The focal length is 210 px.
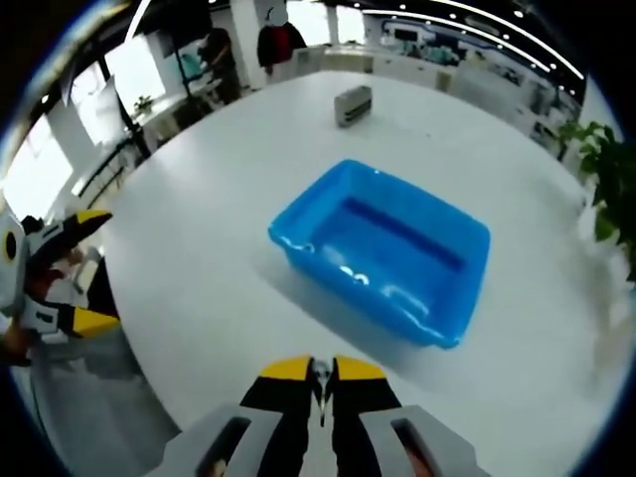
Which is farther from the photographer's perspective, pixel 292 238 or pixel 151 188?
pixel 151 188

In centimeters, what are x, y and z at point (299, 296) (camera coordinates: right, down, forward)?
(-2.0, 4.0, 19.2)

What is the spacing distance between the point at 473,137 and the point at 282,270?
0.520 m

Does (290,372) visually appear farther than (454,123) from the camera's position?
No

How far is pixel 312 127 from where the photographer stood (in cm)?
36.8

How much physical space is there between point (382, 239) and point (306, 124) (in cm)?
31.9

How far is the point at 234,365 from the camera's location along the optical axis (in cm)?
16.1

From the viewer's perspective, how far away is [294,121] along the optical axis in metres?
0.395

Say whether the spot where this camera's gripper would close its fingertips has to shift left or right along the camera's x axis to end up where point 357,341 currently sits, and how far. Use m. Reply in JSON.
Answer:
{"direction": "right", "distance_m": 0.027}

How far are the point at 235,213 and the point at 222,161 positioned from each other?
16.1cm

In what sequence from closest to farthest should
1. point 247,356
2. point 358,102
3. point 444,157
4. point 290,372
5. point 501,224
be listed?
point 290,372
point 247,356
point 501,224
point 444,157
point 358,102

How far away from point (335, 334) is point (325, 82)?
82.9cm

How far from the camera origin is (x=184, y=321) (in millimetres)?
185

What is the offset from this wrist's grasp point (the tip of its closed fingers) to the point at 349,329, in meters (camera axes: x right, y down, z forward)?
(0.021, 0.003, 0.047)

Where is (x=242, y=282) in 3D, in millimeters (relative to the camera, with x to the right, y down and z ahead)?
(-80, 29, 204)

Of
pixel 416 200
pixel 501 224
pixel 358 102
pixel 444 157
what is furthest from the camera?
pixel 358 102

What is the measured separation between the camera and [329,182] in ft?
0.666

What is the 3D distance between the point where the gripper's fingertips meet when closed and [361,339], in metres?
0.053

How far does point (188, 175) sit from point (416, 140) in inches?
17.46

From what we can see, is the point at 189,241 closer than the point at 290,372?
No

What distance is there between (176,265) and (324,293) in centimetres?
19.1

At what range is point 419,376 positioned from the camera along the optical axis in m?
0.144

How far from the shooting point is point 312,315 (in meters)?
0.182

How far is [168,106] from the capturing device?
3.728 ft

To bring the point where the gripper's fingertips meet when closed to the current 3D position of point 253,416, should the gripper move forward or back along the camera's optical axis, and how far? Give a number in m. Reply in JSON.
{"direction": "back", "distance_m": 0.077}

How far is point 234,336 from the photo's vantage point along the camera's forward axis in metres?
0.175

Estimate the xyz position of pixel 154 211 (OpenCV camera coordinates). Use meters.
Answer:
(-0.303, -0.078, 0.291)
